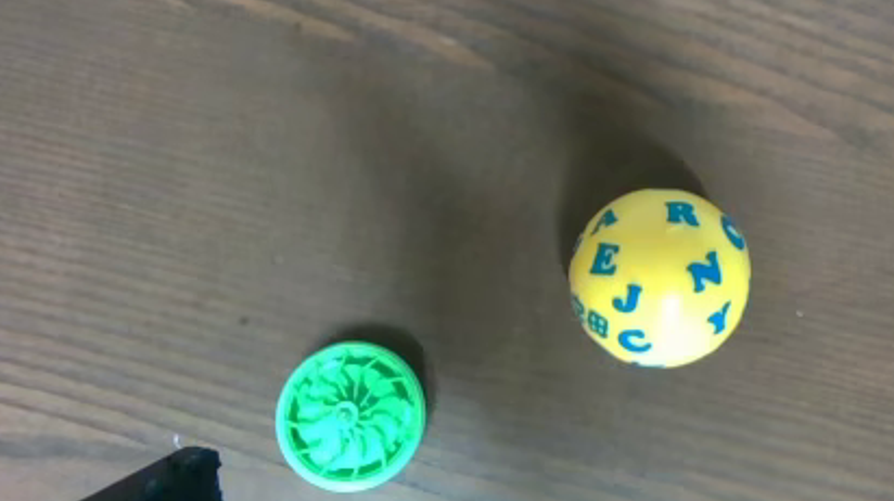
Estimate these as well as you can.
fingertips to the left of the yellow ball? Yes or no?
yes
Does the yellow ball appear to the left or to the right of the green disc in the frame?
right
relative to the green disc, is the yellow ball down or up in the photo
up
